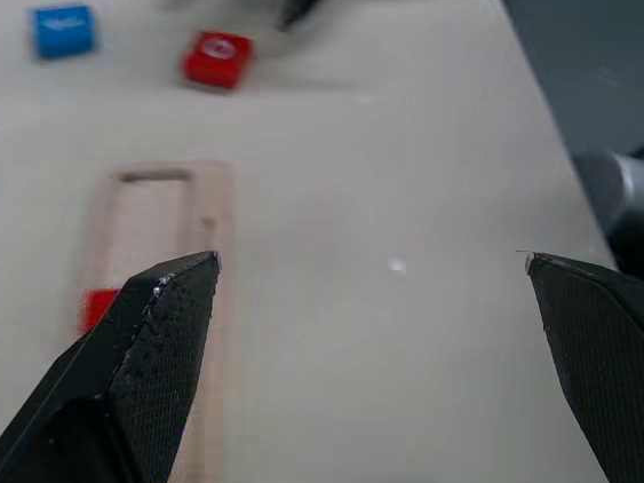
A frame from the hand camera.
### Estimate the true distance between the spot at (x=609, y=353) and the spot at (x=209, y=21).
27.1 centimeters

### From where the camera stands, is the spot at (x=609, y=353) or the spot at (x=209, y=21) closer?
the spot at (x=609, y=353)

### Compute the depth of the spot at (x=195, y=60) in camera coordinates.
24.1 centimeters

### Which is the far one, the spot at (x=161, y=370) or the spot at (x=244, y=229)?
the spot at (x=244, y=229)

### The spot at (x=231, y=180) is how far from the camera?
20.9 centimeters

### What's the distance from my viewpoint to the spot at (x=157, y=231)?
19.4 centimeters

